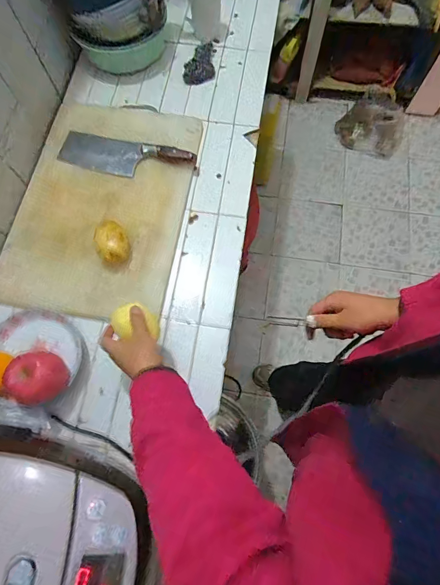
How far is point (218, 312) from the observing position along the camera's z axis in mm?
666

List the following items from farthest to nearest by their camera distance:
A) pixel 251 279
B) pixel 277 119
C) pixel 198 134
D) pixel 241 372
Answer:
pixel 277 119
pixel 251 279
pixel 241 372
pixel 198 134

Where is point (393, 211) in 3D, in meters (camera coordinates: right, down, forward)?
(0.771, -0.358, 1.523)

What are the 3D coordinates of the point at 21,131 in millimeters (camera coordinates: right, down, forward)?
(-422, -343, 728)

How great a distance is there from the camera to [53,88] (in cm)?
78.3

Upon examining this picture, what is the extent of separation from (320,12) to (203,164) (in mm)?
1106

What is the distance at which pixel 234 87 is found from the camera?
836 mm

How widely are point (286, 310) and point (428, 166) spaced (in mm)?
927

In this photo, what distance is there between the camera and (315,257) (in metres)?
1.487

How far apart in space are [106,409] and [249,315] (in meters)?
0.879

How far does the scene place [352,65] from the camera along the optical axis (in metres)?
1.564

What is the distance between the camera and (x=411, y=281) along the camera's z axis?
1428 millimetres

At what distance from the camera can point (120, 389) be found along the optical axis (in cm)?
61.5

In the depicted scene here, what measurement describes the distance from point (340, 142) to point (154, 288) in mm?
1326

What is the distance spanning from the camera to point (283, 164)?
159.6cm

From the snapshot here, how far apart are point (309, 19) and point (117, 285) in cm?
142.0

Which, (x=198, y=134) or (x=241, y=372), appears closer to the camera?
(x=198, y=134)

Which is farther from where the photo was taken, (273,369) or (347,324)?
(273,369)

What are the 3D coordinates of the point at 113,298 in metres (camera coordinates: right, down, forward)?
(-0.205, 0.013, 0.657)

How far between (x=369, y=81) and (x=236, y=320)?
1.292 metres

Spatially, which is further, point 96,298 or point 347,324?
point 96,298

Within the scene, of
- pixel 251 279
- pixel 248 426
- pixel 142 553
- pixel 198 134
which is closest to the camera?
pixel 142 553

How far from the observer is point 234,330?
137.8 centimetres
